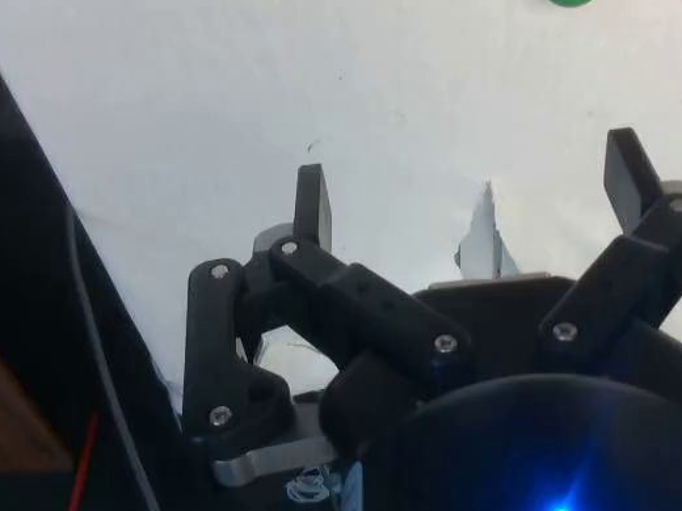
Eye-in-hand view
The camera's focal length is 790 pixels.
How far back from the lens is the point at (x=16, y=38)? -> 60.7 cm
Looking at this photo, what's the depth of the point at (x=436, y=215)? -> 71.9 cm
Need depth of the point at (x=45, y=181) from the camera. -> 136.6 cm
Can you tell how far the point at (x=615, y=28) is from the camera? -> 57.4 cm
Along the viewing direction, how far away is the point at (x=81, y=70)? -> 62.4 cm
